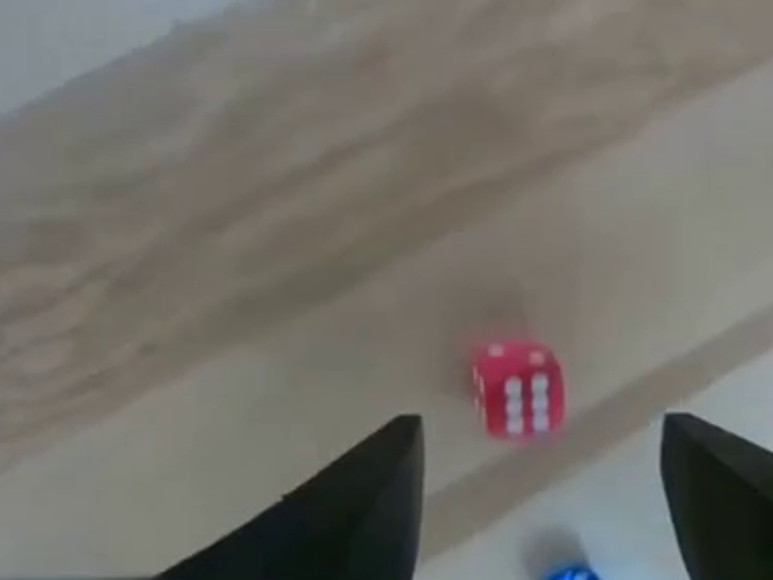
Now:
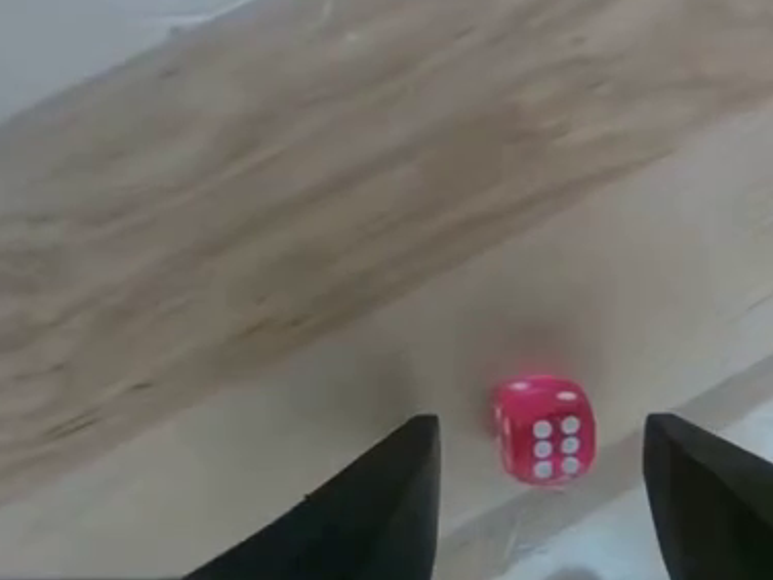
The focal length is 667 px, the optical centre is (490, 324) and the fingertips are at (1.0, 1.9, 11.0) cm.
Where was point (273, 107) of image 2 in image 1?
[266, 94]
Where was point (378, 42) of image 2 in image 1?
[361, 33]
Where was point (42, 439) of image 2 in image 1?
[62, 396]
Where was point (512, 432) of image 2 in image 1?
[486, 391]
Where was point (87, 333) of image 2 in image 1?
[99, 299]
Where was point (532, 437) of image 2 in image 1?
[504, 395]
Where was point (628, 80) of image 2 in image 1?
[594, 66]
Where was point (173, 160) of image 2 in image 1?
[173, 143]
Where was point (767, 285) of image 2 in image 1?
[731, 258]
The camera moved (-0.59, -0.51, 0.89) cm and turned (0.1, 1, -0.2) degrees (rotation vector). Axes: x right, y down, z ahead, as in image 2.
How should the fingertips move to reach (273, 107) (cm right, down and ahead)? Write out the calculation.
Match in image 1: (266, 94)
Lens distortion: small
With the camera's turn undone = (266, 94) rotated by (-0.1, -1, 0.2) degrees = (254, 93)
Shift in x = 254 - 273 = -19 px
Pixels from centre = 254 - 490 = -236 px
Depth = (focal length * move right - pixels from centre * move ahead) / shift = (667 * (-0.59) - (-236) * 0.89) / (-19) = (-393.53 - (-210.04)) / (-19) = -183.49 / (-19) = 9.7 cm
Right of the camera = (x - centre x) * depth / focal length = (273 - 490) * 9.7 / 667 = -3.2 cm
Down from the camera = (y - centre y) * depth / focal length = (107 - 324) * 9.7 / 667 = -3.2 cm
From the fingertips = (right, down, depth) - fingertips = (-3.2, -3.2, 9.7) - (1.0, 1.9, 11.0) = (-4.2, -5.1, -1.3) cm
Would closing now pinch that exact spot? no
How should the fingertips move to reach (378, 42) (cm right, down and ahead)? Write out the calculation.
Match in image 1: (361, 33)
Lens distortion: small
With the camera's turn undone = (361, 33) rotated by (-0.1, -1, 0.2) degrees = (350, 33)
Shift in x = 350 - 378 = -28 px
Pixels from centre = 350 - 490 = -140 px
Depth = (focal length * move right - pixels from centre * move ahead) / shift = (667 * (-0.59) - (-140) * 0.89) / (-28) = (-393.53 - (-124.6)) / (-28) = -268.93 / (-28) = 9.6 cm
Right of the camera = (x - centre x) * depth / focal length = (378 - 490) * 9.6 / 667 = -1.6 cm
Down from the camera = (y - centre y) * depth / focal length = (42 - 324) * 9.6 / 667 = -4.1 cm
From the fingertips = (right, down, depth) - fingertips = (-1.6, -4.1, 9.6) - (1.0, 1.9, 11.0) = (-2.6, -6.0, -1.4) cm
Would closing now pinch that exact spot? no
